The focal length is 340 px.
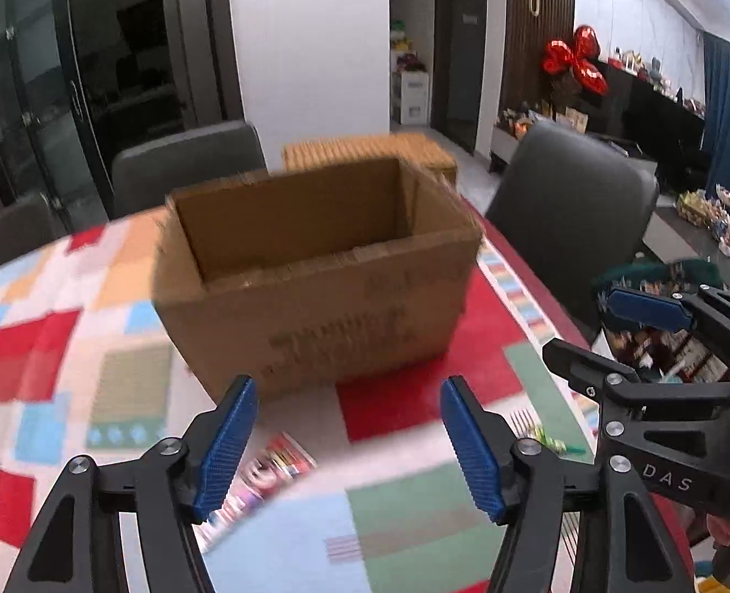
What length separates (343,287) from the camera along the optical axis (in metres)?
0.213

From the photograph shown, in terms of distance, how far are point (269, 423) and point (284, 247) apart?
180 mm

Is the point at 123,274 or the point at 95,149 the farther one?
the point at 95,149

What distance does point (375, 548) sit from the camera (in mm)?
200

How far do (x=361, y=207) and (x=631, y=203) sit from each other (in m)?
0.558

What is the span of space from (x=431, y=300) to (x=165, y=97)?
11.173 ft

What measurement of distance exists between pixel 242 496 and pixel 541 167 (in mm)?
802

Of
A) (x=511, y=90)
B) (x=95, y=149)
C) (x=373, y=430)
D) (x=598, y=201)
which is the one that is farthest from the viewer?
(x=511, y=90)

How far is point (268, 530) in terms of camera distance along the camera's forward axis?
0.206 metres

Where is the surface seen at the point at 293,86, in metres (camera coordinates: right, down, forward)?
(-0.266, -0.814, 1.098)

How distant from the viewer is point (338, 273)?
20.2 cm

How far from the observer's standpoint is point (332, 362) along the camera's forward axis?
0.894 ft

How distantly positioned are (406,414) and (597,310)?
497 millimetres

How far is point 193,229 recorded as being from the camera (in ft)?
0.961

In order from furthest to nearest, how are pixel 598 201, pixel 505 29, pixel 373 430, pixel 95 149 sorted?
pixel 505 29
pixel 95 149
pixel 598 201
pixel 373 430

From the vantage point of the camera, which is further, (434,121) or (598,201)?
(434,121)

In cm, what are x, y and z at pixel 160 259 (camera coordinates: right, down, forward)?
(-14.3, -2.6, 20.4)

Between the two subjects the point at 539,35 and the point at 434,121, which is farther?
the point at 434,121

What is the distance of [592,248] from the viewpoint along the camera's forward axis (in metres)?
0.579

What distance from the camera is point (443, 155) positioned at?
0.479 metres

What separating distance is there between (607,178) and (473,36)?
9.146 feet

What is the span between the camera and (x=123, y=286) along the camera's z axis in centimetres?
40.5

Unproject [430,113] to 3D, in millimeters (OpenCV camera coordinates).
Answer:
(725, -1962, 3183)
